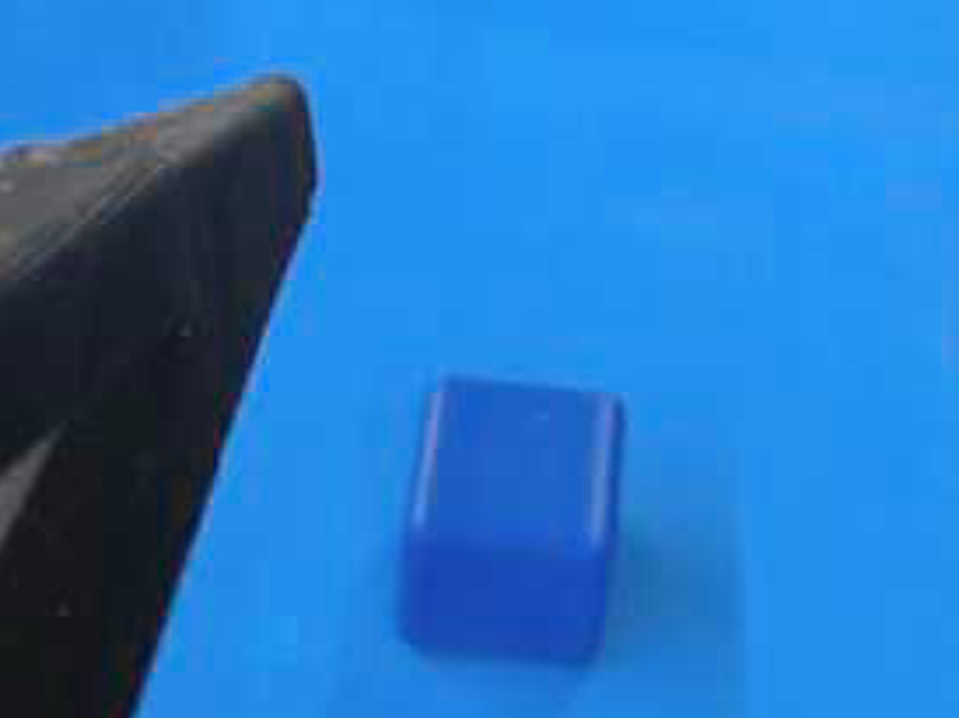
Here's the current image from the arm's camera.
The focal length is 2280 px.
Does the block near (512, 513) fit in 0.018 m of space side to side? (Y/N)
N

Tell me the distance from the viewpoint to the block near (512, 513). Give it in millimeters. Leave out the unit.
427

